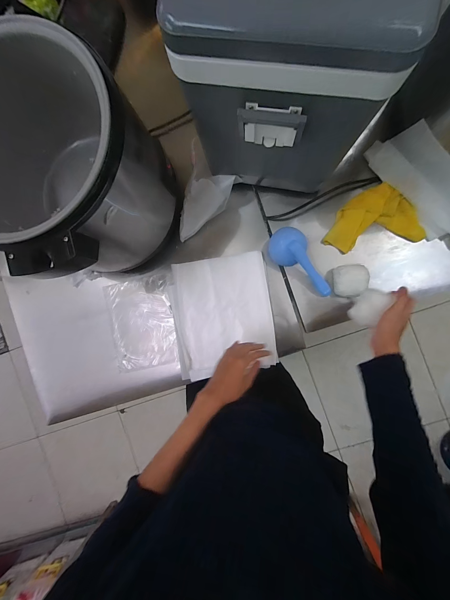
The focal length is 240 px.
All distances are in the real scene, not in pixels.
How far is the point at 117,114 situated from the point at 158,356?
1.831 ft

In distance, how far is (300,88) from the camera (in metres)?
0.338

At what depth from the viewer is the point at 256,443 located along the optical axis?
51.0cm

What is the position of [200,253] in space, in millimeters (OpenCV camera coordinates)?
(-72, -138, 717)

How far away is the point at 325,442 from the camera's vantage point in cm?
151.9

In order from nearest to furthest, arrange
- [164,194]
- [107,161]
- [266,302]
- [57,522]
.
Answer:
[107,161]
[164,194]
[266,302]
[57,522]

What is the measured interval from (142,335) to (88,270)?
0.250 meters

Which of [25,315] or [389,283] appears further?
[25,315]

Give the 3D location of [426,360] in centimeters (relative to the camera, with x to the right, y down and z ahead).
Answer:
(119.6, 35.7, 144.2)

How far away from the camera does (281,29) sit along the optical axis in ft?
1.332

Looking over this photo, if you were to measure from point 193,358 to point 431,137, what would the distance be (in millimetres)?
767

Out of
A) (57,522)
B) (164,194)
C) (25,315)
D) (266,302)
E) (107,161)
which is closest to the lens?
(107,161)

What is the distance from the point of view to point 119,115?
38.0 cm

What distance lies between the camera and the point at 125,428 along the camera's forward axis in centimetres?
174.2

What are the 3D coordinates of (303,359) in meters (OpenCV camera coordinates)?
(0.486, 0.371, 1.507)

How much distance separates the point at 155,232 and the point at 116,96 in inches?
11.32

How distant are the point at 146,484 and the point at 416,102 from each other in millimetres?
926

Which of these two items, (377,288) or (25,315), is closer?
(377,288)

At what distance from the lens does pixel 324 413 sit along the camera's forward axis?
58.04 inches

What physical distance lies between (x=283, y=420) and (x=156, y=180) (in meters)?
0.602

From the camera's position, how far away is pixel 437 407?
1437mm

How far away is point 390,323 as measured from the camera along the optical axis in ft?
1.544

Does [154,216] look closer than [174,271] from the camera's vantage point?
Yes
